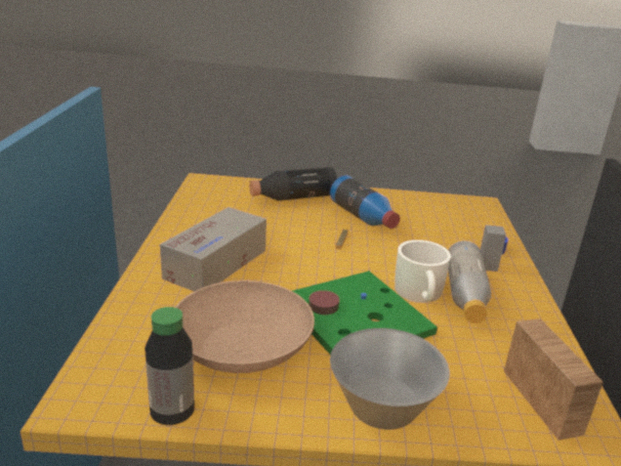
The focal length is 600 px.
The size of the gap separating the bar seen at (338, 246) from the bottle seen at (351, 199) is 3.9 centimetres.
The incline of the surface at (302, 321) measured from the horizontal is 53 degrees.
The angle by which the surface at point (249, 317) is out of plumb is 56 degrees.
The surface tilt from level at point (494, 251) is 90 degrees.
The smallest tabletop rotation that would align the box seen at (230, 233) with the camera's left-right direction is 60 degrees.
